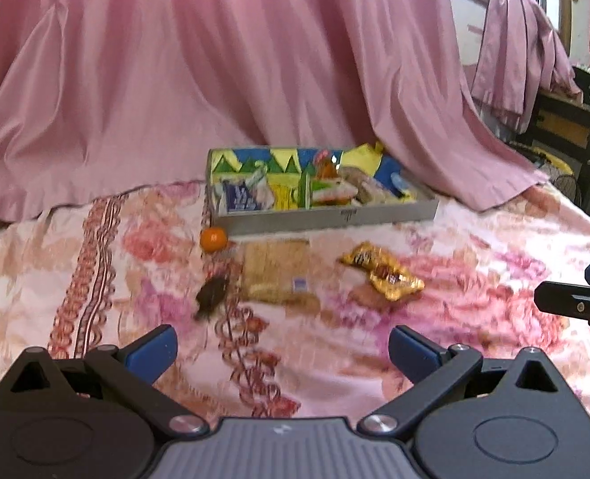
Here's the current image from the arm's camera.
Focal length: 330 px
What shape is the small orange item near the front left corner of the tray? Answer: The small orange item is round.
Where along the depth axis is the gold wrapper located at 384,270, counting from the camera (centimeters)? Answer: 37.3
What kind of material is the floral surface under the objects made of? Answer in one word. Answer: Fabric
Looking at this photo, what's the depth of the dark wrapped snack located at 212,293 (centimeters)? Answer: 32.4
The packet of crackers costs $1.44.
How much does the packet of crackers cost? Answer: The packet of crackers costs $1.44.
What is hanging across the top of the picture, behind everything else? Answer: A pink curtain
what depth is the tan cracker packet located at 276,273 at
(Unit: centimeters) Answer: 34.8
